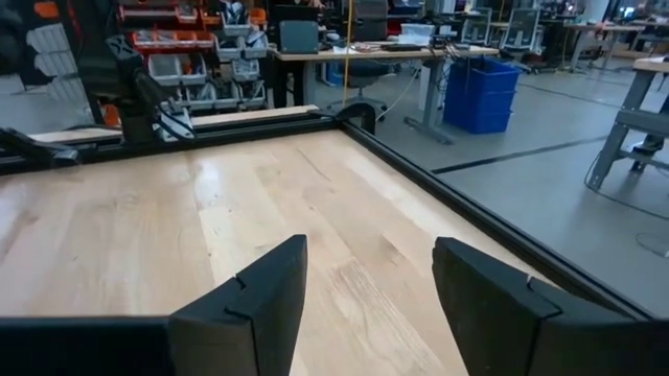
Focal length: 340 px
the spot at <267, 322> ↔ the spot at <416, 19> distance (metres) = 3.67
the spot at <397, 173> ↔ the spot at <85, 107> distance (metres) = 2.54
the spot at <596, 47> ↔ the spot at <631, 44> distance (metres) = 0.53
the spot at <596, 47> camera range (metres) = 5.37
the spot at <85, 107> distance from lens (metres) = 2.26
